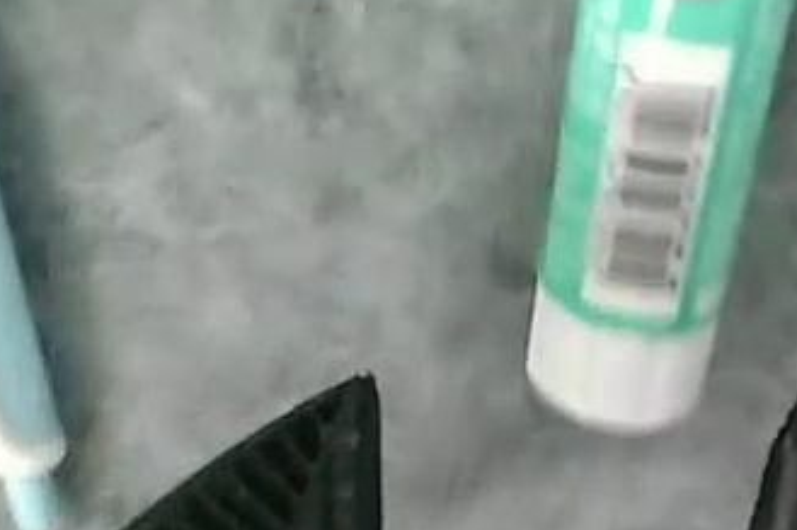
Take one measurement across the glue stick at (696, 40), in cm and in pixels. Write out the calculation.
Real size ≈ 1.9 cm
Endpoints: (577, 18), (777, 55)
Size in the image = √((777 − 577)² + (55 − 18)²) = 203 px
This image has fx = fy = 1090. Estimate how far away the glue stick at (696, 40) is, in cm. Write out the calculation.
Distance = focal length × real size ÷ size in the image = 1090 × 1.9 ÷ 203 = 10.2 cm
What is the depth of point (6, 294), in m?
0.128
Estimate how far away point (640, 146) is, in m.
0.105
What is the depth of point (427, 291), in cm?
13.3
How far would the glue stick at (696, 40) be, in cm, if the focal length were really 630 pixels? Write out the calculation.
Distance = focal length × real size ÷ size in the image = 630 × 1.9 ÷ 203 = 5.9 cm
